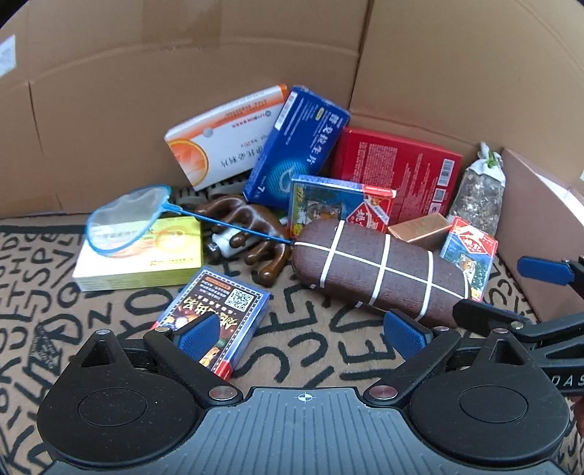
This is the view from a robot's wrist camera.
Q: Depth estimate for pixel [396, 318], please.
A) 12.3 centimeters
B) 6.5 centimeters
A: A)
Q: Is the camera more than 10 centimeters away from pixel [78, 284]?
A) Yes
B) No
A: A)
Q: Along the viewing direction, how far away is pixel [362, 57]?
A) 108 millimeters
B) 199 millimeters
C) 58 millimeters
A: B)
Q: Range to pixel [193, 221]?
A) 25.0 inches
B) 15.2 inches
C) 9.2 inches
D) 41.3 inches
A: C)
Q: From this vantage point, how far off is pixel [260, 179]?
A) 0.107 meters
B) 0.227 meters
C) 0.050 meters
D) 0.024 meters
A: B)
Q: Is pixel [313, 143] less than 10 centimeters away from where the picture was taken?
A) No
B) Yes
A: A)
